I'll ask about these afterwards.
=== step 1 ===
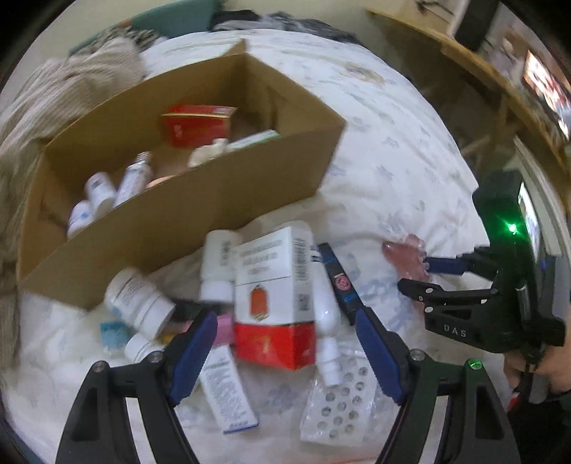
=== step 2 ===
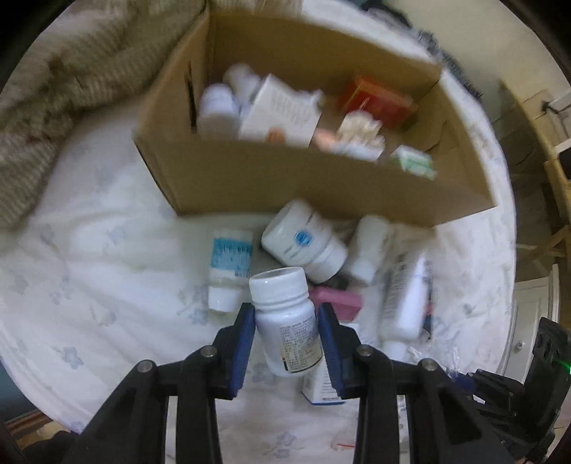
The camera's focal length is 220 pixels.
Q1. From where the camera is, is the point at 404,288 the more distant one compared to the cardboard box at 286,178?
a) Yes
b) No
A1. a

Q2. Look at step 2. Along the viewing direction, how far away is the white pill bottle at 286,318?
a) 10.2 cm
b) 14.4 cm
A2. a

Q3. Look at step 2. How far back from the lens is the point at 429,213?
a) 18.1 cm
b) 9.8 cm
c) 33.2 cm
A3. a

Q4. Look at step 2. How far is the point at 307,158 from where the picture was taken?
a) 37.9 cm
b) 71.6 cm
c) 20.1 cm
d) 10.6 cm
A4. d

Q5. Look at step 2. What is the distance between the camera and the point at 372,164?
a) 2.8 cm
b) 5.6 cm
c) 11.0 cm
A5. c

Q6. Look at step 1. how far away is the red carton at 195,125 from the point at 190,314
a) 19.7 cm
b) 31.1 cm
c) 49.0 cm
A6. a

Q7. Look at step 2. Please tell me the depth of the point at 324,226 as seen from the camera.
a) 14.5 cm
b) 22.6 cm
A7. a

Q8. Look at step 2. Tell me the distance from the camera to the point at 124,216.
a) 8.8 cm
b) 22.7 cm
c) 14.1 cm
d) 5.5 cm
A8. c

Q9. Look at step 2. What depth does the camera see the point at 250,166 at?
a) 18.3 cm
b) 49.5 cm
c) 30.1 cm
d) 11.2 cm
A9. d

